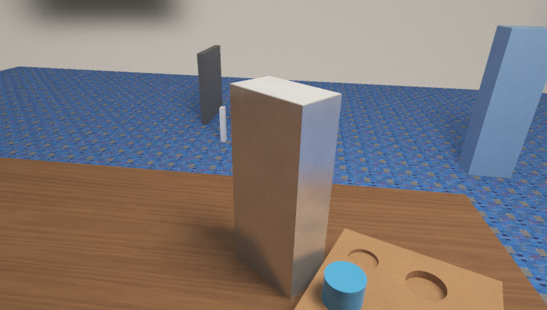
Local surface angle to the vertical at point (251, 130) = 0°
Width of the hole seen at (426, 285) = 4.4 centimeters
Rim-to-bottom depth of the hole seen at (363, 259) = 0.5 centimeters
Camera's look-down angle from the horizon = 25°
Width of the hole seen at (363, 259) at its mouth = 3.7 centimeters
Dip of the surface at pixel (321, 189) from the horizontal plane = 90°
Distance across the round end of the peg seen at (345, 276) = 4.4 centimeters
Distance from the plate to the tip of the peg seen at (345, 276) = 3.2 centimeters
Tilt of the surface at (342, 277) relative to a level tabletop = 0°
